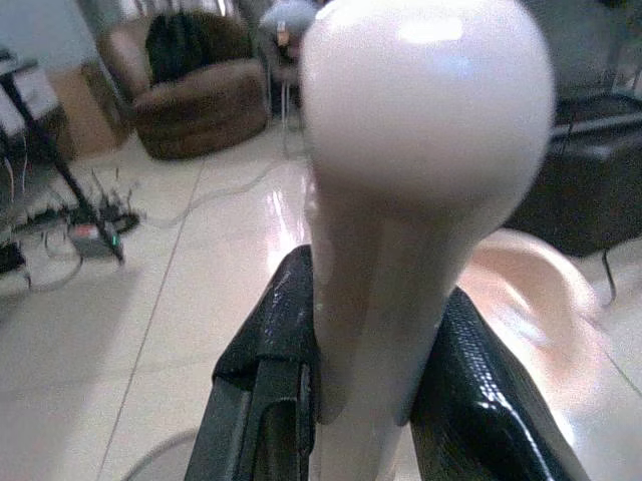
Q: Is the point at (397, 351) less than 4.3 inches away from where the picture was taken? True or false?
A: true
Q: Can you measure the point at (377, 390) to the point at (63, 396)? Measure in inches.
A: 43.9 inches
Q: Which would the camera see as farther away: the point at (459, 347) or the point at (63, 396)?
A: the point at (63, 396)
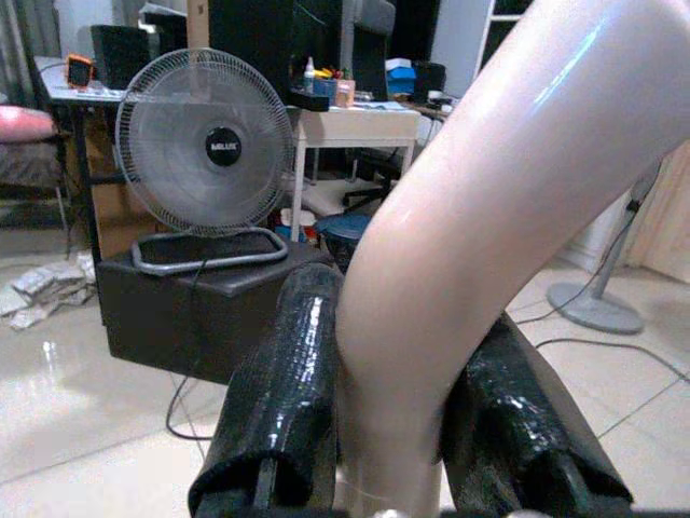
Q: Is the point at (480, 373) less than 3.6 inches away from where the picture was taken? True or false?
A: true
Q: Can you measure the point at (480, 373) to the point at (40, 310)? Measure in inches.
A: 58.9 inches
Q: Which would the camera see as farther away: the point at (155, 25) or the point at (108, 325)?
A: the point at (155, 25)
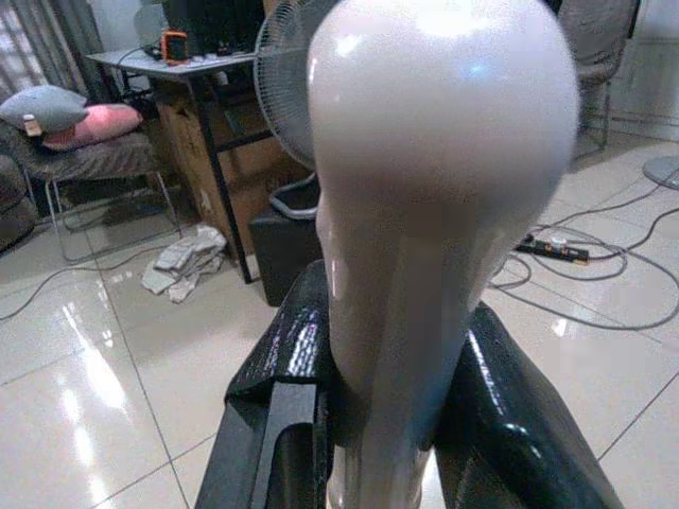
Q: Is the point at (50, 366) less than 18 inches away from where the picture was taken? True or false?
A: false
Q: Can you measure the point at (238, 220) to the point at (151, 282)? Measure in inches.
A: 13.2 inches
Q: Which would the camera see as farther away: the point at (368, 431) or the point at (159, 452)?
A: the point at (159, 452)
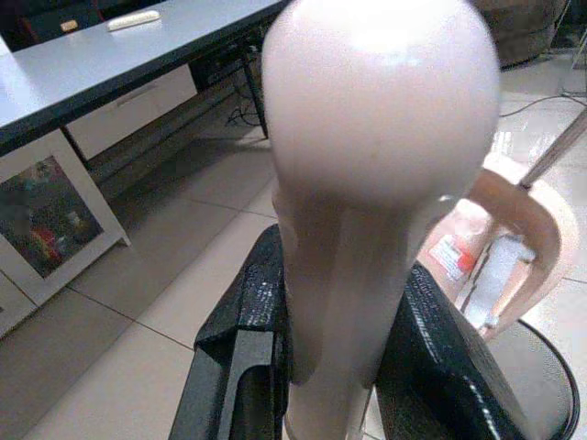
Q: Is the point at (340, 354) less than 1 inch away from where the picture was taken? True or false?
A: false
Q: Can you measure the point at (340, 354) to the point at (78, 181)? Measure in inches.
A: 49.5 inches
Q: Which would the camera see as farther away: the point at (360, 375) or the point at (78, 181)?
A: the point at (78, 181)
